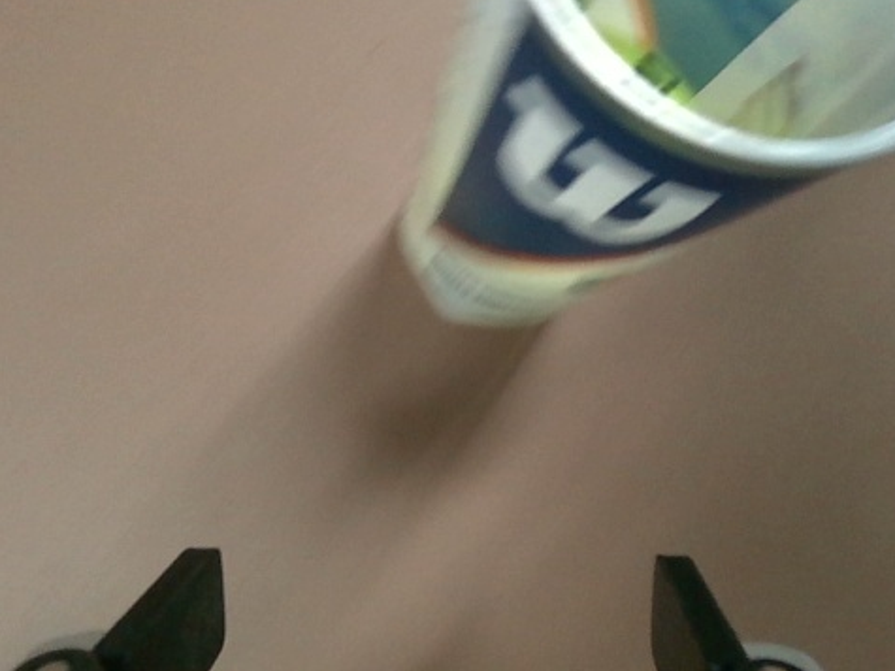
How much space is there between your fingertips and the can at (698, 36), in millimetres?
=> 139
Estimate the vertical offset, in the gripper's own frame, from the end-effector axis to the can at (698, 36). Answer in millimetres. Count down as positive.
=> -126
